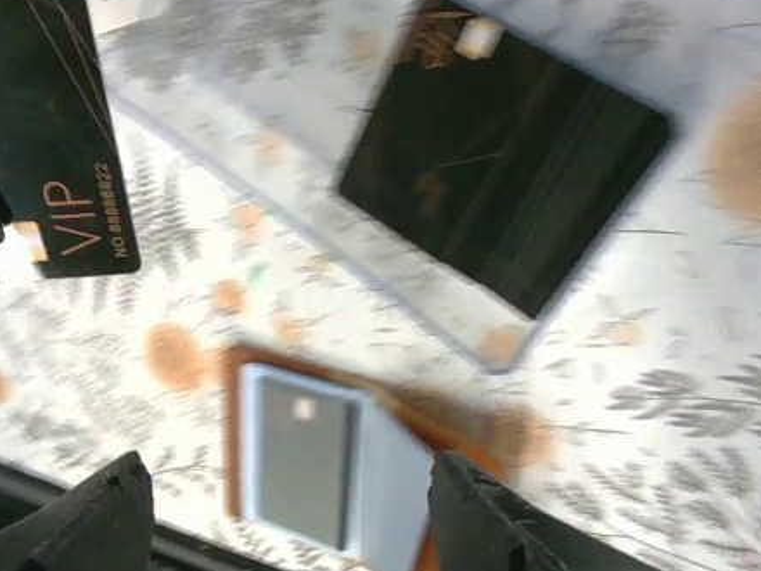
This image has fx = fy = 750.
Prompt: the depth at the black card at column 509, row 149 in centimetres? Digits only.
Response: 25.7

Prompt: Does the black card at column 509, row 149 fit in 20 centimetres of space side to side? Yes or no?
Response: Yes.

